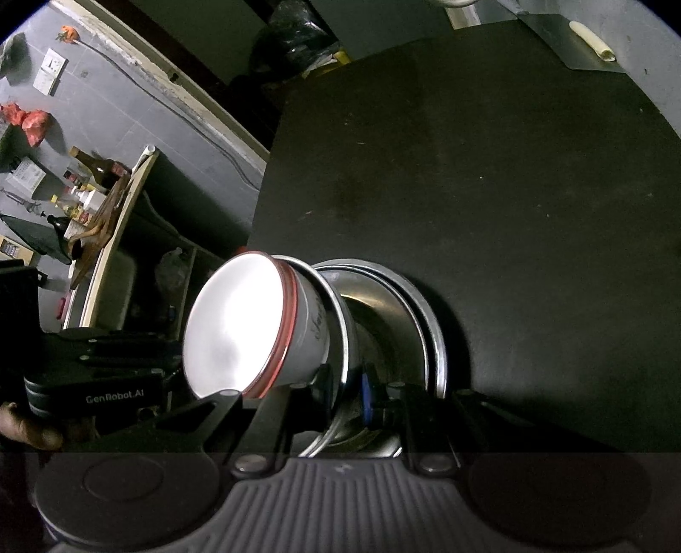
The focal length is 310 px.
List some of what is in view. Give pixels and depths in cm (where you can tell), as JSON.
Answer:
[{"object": "wall socket", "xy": [51, 70]}, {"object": "wooden shelf", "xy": [111, 226], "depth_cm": 73.6}]

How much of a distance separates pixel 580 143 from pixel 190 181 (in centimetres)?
112.5

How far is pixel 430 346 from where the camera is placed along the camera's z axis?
176 millimetres

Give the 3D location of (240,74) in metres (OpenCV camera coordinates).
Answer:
(-0.559, -1.166, 1.311)

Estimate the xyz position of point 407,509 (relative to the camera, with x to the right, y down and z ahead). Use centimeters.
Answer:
(1.0, 3.4, 4.2)

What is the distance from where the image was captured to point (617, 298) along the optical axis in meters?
0.150

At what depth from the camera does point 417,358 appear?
0.176 meters

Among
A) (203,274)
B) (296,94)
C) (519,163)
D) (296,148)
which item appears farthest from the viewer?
(203,274)

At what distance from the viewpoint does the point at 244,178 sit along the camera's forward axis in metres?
0.998

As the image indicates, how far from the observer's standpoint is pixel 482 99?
0.260m

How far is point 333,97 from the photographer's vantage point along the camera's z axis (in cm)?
38.9

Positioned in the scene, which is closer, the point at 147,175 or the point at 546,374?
the point at 546,374

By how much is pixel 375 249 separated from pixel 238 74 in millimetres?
1656

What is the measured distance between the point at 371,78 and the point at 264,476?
0.461 m

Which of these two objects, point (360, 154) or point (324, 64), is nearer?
point (360, 154)

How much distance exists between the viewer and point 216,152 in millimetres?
875

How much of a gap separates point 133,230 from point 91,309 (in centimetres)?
44.3

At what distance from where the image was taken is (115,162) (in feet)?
2.724
